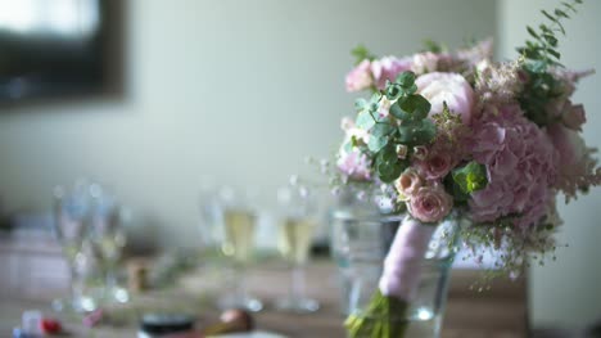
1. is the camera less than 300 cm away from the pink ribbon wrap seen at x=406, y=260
yes
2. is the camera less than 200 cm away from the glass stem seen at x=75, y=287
yes
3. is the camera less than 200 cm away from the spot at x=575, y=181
yes
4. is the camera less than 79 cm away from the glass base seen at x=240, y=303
no
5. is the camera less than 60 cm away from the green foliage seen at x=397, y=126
no
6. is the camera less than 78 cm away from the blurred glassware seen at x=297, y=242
no
